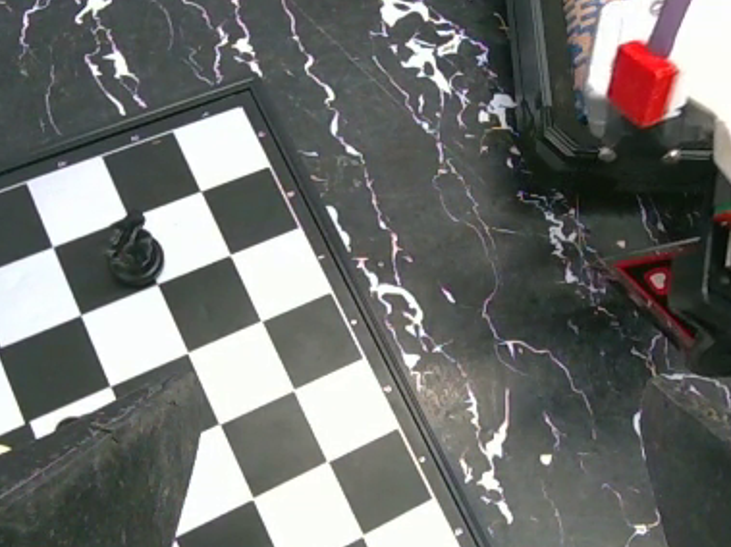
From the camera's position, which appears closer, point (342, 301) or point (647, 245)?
point (342, 301)

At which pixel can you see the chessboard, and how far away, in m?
[58,299], 0.348 m

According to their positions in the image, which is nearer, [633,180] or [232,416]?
[232,416]

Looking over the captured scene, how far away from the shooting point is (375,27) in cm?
43.5

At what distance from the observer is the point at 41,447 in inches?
4.12

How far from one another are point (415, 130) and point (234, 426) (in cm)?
18.7

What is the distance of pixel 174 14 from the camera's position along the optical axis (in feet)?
1.400

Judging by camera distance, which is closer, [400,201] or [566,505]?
[566,505]

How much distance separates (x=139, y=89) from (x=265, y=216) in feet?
0.347

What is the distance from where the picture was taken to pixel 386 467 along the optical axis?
33.6cm

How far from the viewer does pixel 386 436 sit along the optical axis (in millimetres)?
341

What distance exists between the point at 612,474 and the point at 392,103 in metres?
0.229

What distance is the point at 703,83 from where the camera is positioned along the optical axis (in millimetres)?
215

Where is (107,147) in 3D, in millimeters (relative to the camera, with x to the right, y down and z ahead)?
(-123, -60, 376)

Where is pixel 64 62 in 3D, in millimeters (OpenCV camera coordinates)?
(-156, -110, 412)

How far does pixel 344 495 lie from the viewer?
0.331m

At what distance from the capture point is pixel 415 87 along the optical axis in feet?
1.394

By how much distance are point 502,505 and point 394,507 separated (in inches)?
2.30
